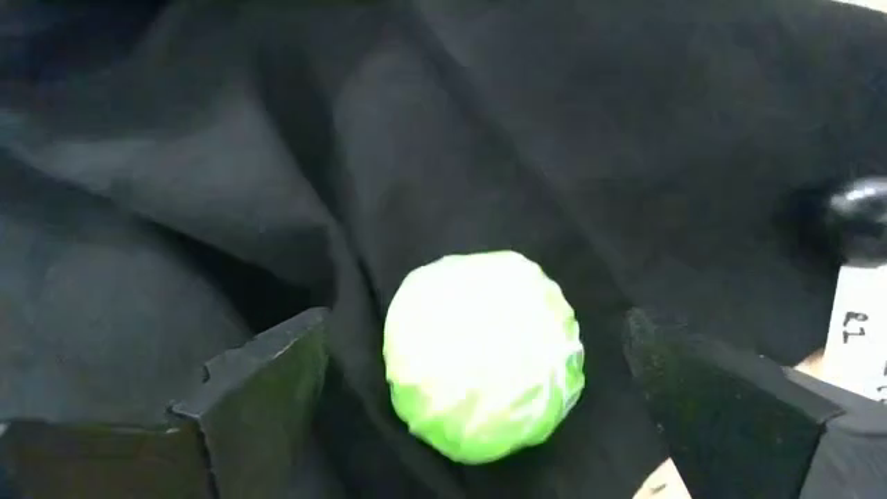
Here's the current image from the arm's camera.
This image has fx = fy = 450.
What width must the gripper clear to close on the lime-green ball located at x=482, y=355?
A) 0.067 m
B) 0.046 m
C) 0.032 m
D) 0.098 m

B

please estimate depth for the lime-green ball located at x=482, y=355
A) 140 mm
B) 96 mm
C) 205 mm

B

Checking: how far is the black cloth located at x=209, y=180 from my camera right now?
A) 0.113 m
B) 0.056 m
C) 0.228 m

A

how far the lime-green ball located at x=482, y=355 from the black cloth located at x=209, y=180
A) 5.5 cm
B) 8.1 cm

B

